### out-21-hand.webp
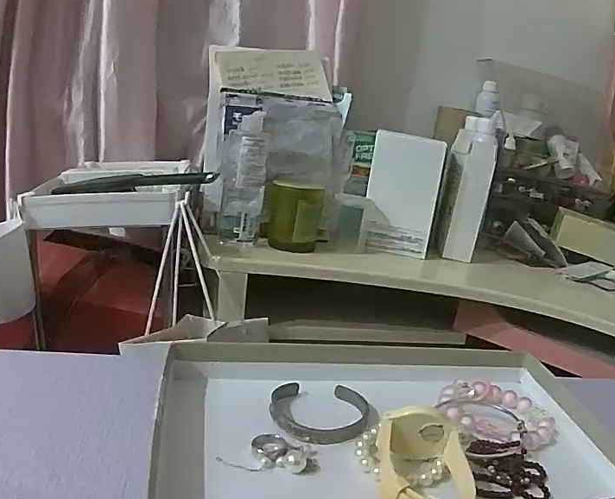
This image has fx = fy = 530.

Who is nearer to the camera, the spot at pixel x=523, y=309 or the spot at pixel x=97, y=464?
the spot at pixel x=97, y=464
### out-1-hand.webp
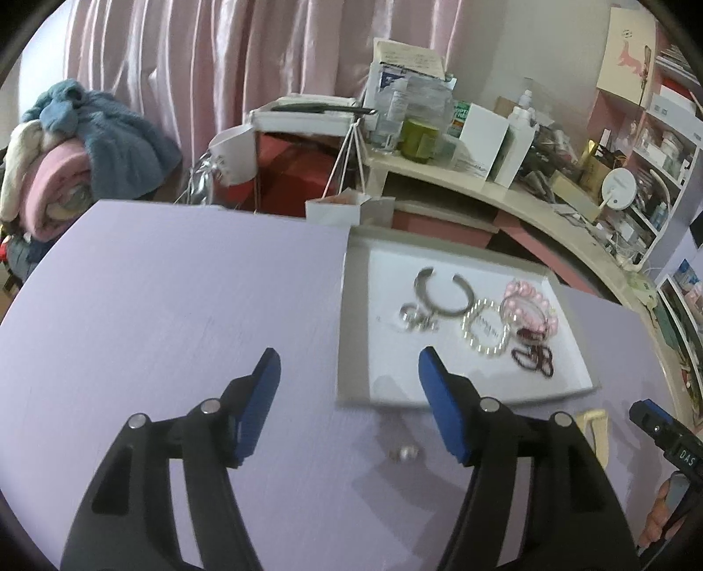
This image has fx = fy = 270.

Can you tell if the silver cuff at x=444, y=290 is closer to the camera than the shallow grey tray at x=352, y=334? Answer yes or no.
no
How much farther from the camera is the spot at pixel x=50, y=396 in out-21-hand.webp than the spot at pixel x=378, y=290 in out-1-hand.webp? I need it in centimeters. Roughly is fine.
7 cm
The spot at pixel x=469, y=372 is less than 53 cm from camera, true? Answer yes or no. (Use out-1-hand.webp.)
yes
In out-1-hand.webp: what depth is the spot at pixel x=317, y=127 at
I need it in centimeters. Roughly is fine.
45 cm
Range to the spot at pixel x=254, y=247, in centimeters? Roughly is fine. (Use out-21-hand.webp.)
75 cm
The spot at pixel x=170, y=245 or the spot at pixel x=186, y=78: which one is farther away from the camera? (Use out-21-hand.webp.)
the spot at pixel x=186, y=78
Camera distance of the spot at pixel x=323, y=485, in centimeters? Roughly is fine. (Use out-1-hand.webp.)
14 cm
